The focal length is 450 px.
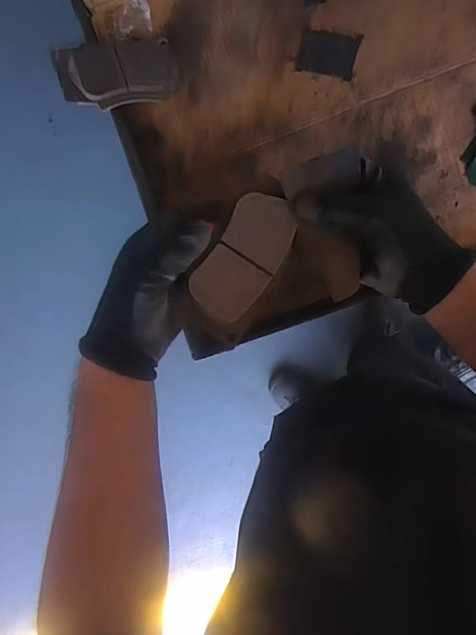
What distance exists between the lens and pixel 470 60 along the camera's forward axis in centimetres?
48.3

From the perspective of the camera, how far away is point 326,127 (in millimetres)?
510

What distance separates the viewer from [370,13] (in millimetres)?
498

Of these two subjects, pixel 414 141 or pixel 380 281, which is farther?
pixel 414 141

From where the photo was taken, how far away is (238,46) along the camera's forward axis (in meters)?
0.52

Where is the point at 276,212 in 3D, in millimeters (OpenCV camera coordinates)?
(30, -83, 355)

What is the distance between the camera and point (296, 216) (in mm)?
355

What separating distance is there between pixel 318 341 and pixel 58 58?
93.3 centimetres

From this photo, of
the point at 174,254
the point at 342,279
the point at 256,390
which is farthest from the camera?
the point at 256,390

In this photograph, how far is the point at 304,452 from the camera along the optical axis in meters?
0.53

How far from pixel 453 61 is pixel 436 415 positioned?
38.3 centimetres

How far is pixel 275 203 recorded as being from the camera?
353 millimetres

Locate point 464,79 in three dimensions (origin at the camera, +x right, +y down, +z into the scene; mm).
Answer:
(244, -257, 487)

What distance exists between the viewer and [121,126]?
0.52 meters

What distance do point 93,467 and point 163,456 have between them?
1.13 m

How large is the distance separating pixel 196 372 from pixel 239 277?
1103mm

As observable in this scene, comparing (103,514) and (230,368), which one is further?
(230,368)

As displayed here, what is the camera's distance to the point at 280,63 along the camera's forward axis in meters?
0.51

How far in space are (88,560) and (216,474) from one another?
3.707ft

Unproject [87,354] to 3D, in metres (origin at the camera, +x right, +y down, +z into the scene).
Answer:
(-0.118, 0.029, 0.354)

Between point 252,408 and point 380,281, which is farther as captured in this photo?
point 252,408

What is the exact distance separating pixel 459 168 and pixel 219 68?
29.6 cm

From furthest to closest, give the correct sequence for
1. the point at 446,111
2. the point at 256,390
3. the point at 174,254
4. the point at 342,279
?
the point at 256,390, the point at 446,111, the point at 342,279, the point at 174,254
